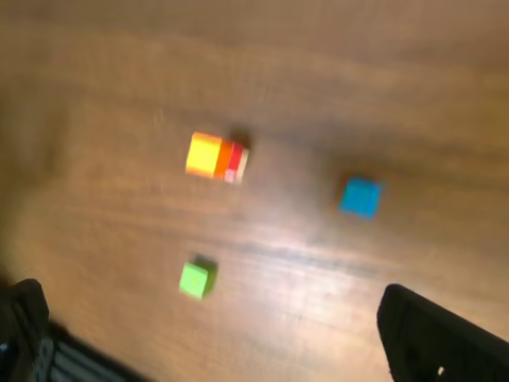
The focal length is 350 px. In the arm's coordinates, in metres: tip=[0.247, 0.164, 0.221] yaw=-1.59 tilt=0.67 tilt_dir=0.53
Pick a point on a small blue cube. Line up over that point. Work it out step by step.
Small blue cube: at (360, 196)
Where the gripper would land: (309, 245)
Offset right in the image ≈ 0.042 m
Offset up in the image ≈ 0.044 m
Image right, in the arm's axes = (cos(yaw), sin(yaw)) = (cos(-1.59), sin(-1.59)) = (-0.019, -1.000)
Image up, in the arm's axes = (-sin(yaw), cos(yaw)) = (1.000, -0.019)
Move = offset right × image right + offset up × image up = 0.042 × (-0.019, -1.000) + 0.044 × (1.000, -0.019) = (0.043, -0.043) m
New position = tip + move = (0.247, 0.164) + (0.043, -0.043) = (0.290, 0.121) m
Length of the move = √(0.043² + (-0.043)²) = 0.061 m
Lined up before the move (within 0.02 m)? 0.061 ≥ 0.02, so no
